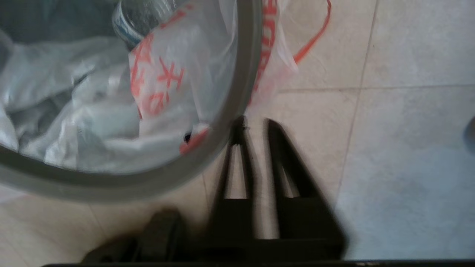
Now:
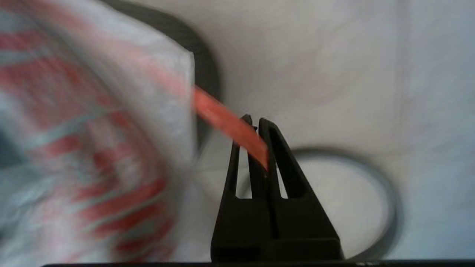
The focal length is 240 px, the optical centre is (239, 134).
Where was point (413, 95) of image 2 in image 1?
[379, 43]
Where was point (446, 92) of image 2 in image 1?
[401, 43]
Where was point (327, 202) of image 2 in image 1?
[302, 129]
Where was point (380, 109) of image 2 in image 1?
[354, 52]
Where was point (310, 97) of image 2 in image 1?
[303, 36]
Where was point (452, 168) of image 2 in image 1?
[395, 106]
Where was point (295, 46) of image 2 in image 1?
out of view
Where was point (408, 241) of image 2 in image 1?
[356, 165]
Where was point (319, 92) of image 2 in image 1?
[311, 32]
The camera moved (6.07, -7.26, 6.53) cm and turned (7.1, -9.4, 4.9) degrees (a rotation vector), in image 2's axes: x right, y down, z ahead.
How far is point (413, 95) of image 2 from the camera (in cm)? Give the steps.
In image 1: (379, 43)
Lens distortion: small
With the camera's turn undone = (379, 43) rotated by (-7.1, 9.4, -4.9) degrees = (422, 53)
Parallax in y = 53 - 95 = -42 px
Pixels from centre = 53 - 134 = -81 px
Depth = (focal length · move down - pixels from centre · move ahead) / parallax = (240 · (-7.26) - (-81) · 6.53) / (-42) = (-1742.4 - (-528.93)) / (-42) = -1213.47 / (-42) = 28.9 cm
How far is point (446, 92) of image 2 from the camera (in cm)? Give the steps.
In image 1: (401, 43)
Lens distortion: small
With the camera's turn undone = (401, 43) rotated by (-7.1, 9.4, -4.9) degrees = (448, 50)
Parallax in y = 50 - 92 = -42 px
Pixels from centre = 50 - 134 = -84 px
Depth = (focal length · move down - pixels from centre · move ahead) / parallax = (240 · (-7.26) - (-84) · 6.53) / (-42) = (-1742.4 - (-548.52)) / (-42) = -1193.88 / (-42) = 28.4 cm
